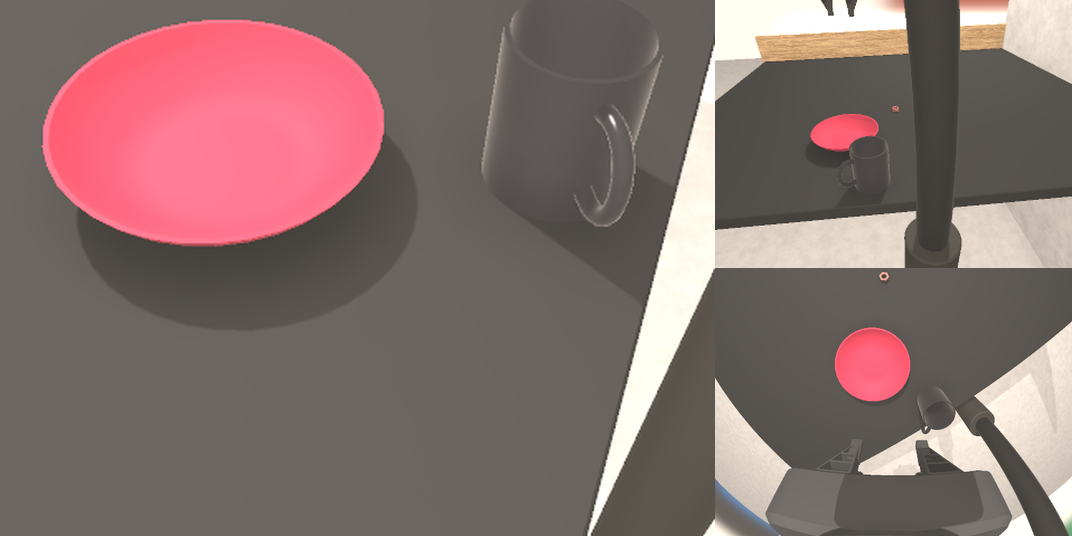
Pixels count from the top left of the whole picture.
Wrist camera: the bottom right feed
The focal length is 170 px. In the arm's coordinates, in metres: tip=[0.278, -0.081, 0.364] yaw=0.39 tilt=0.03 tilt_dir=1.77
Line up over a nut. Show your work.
Nut: pixel (884, 273)
Going straight down, the gripper lands at: (890, 364)
Offset right in the picture ≈ -0.019 m
Offset up in the picture ≈ 0.223 m
Picture right, in the arm's axes = (cos(yaw), sin(yaw)) = (cos(0.39), sin(0.39)) = (0.925, 0.380)
Picture up, in the arm's axes = (-sin(yaw), cos(yaw)) = (-0.380, 0.925)
Move = offset right * picture right + offset up * picture up = -0.019 * (0.925, 0.380) + 0.223 * (-0.380, 0.925) = (-0.102, 0.199) m
Goal = tip + move = (0.278, -0.081) + (-0.102, 0.199) = (0.176, 0.118) m
Distance to move = sqrt((-0.102)^2 + 0.199^2) = 0.224 m
Lined up to begin with (within 0.02 m)? 0.224 >= 0.02, so no
